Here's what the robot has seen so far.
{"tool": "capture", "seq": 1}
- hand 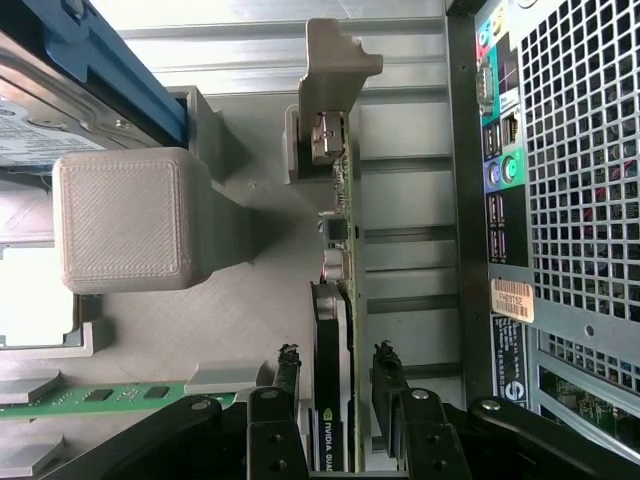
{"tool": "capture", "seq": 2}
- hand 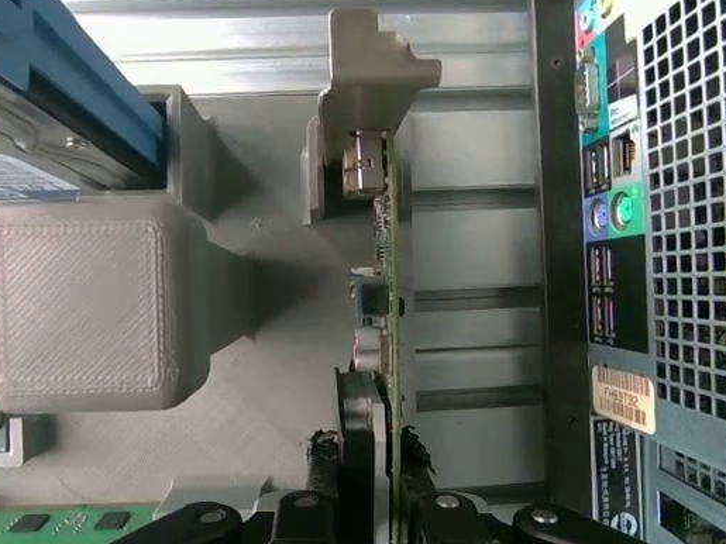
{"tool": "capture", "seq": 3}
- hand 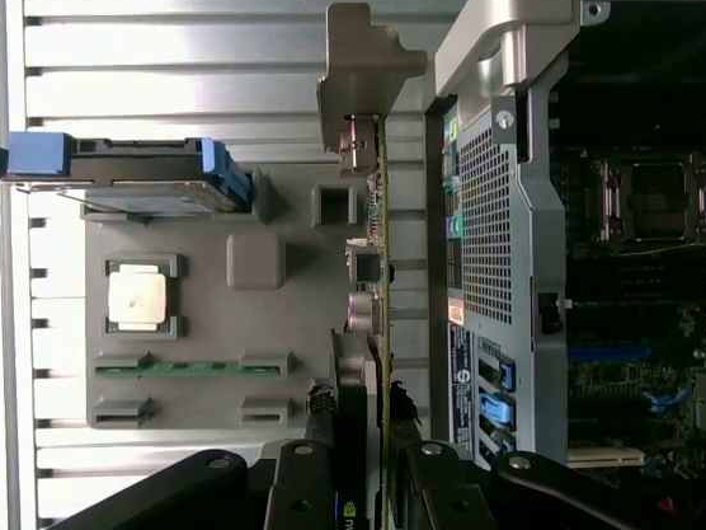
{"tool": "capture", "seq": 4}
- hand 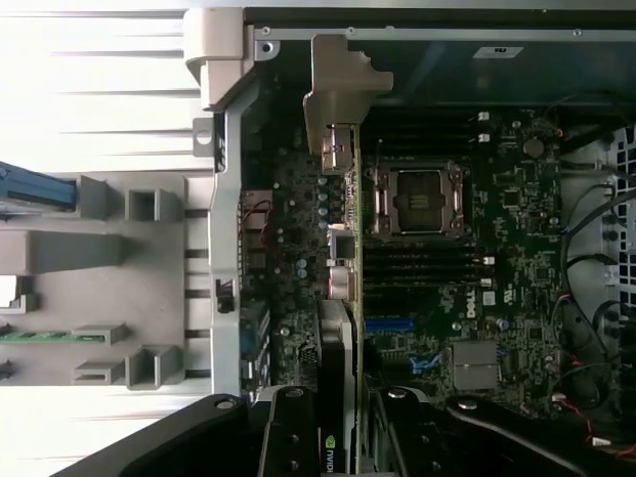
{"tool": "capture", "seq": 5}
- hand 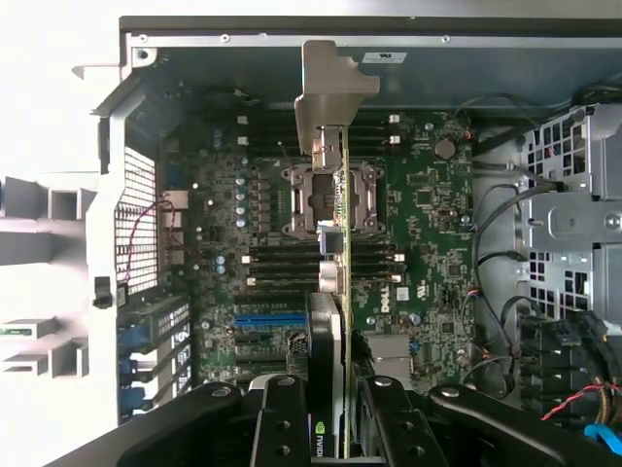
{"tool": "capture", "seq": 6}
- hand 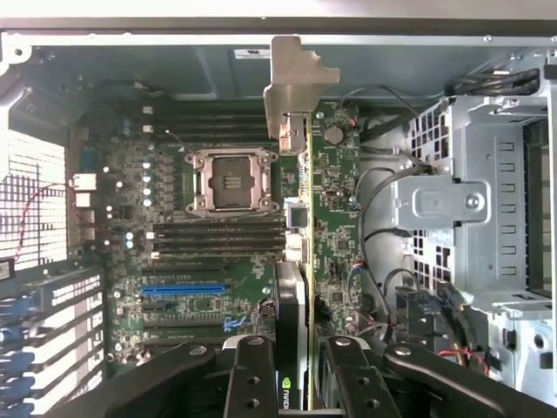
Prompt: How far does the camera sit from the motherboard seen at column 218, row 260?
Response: Its depth is about 379 millimetres.

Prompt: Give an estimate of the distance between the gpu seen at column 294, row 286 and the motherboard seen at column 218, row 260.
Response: About 251 millimetres apart.

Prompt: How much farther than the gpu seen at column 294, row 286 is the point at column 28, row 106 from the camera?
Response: 120 millimetres farther.

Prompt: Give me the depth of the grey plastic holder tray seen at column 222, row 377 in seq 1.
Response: Around 202 millimetres.

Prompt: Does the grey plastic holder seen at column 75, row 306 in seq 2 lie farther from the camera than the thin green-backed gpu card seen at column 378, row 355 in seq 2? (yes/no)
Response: no

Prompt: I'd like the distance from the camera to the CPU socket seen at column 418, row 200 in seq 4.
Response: Around 384 millimetres.

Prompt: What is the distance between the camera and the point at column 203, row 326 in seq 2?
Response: I'd estimate 83 millimetres.

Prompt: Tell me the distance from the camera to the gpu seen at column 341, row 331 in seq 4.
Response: Close to 139 millimetres.

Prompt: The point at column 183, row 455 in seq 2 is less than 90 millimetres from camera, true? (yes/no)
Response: no

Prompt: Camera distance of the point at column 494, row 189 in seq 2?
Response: Close to 226 millimetres.

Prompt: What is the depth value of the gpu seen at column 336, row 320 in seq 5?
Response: 138 millimetres.

